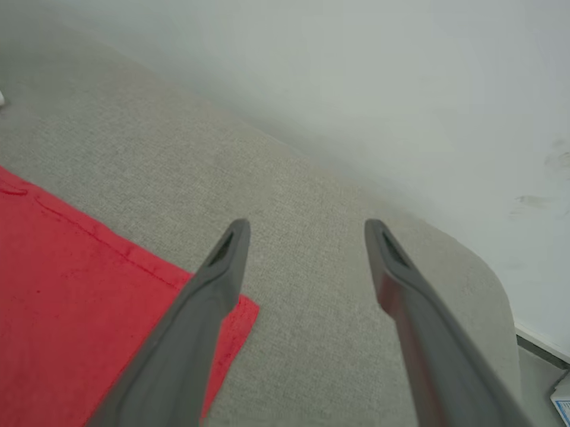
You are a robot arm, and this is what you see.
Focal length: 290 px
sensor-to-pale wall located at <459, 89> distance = 15 inches.
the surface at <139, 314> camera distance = 8 inches.
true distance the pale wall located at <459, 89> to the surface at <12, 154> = 20 inches.
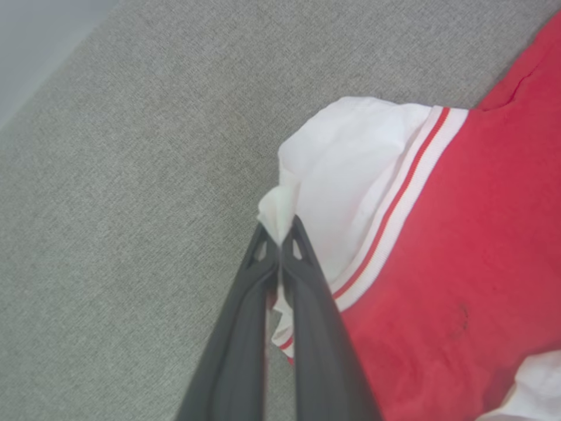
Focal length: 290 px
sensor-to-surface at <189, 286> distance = 7 inches.
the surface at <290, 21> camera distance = 6 inches.
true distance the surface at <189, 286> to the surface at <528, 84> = 9 inches.
